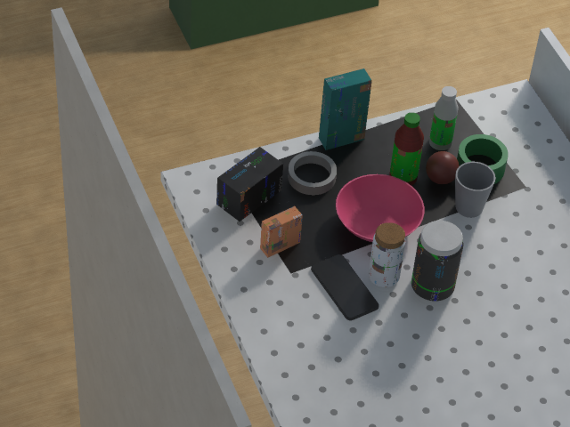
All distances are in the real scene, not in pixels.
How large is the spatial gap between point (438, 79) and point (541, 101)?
54.45 inches

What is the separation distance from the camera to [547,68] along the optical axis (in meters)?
3.546

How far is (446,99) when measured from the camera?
3367mm

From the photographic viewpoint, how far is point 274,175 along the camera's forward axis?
3.312 meters

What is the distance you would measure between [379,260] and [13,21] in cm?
220.2

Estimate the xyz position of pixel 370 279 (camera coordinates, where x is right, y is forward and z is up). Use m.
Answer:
(0.164, 3.219, -0.127)

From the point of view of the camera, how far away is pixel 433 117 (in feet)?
11.237

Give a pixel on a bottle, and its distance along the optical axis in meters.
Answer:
[407, 149], 3.312 meters

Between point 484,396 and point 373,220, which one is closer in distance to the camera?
point 484,396

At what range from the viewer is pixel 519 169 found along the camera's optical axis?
11.293 ft

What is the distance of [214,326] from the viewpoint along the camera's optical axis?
14.128ft

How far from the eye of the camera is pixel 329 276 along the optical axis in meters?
3.221

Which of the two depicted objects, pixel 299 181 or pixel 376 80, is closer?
pixel 299 181

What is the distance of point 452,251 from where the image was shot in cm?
309.8

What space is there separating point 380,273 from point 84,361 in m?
0.799

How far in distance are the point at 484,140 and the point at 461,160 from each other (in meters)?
0.078

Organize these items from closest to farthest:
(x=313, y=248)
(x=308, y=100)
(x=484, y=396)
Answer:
(x=484, y=396) → (x=313, y=248) → (x=308, y=100)

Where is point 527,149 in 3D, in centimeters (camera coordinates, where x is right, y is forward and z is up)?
(50.1, 348.2, 13.3)

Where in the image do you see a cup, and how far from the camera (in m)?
(473, 188), 3.363 m
